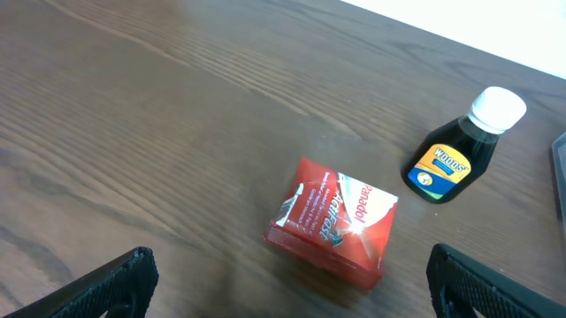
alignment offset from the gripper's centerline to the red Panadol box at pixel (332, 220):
34 mm to the right / 57 mm down
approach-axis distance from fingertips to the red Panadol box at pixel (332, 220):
94 mm
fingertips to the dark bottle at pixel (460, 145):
194 mm
